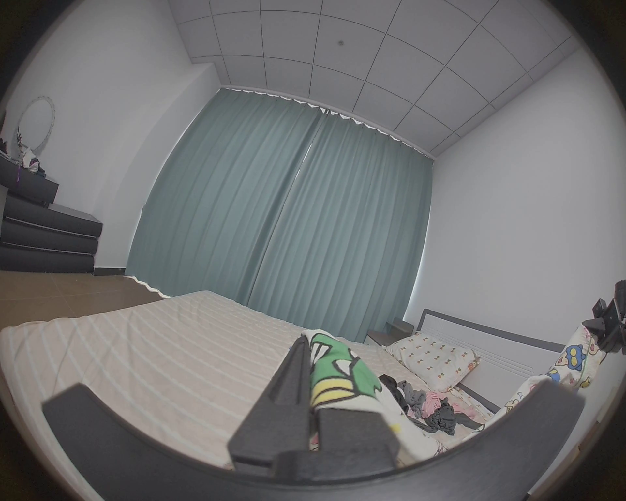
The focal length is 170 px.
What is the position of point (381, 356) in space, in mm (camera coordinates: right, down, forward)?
(533, 811, 1099)

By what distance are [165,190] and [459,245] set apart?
318.3 cm

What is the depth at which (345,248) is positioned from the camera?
1.691 meters

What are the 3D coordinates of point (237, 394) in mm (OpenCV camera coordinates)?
(-239, 465, 409)

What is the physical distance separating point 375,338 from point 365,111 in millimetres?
2676

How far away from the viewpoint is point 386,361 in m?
1.007

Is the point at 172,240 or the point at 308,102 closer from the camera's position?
the point at 172,240

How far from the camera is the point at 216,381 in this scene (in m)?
0.424

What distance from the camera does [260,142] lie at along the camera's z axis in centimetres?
170.1

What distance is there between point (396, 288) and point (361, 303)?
0.447m

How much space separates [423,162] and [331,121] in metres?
1.376

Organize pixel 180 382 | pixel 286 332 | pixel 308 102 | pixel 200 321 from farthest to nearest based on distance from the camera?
pixel 308 102 → pixel 286 332 → pixel 200 321 → pixel 180 382

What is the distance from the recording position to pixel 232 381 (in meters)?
0.460

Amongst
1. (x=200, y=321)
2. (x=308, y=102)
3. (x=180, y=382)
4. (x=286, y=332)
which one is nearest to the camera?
(x=180, y=382)

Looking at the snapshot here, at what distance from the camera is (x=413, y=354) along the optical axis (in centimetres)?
101.5

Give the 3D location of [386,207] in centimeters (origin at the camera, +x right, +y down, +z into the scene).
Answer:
(84.9, -48.0, 178.8)

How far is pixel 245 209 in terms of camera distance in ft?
5.315

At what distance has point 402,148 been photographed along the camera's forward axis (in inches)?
75.38

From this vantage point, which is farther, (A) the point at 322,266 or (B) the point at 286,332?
(A) the point at 322,266

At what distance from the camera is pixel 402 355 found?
1.061 m

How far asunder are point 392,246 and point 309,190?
1075 mm

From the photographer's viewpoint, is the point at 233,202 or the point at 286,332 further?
the point at 233,202

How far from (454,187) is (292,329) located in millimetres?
2196
